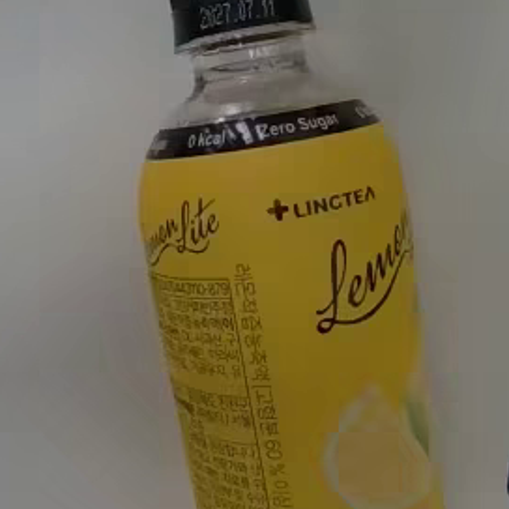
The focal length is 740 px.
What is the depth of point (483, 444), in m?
0.232
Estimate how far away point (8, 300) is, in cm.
20.9
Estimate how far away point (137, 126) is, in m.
0.202
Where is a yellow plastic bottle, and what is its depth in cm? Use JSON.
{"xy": [298, 438], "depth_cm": 15.6}
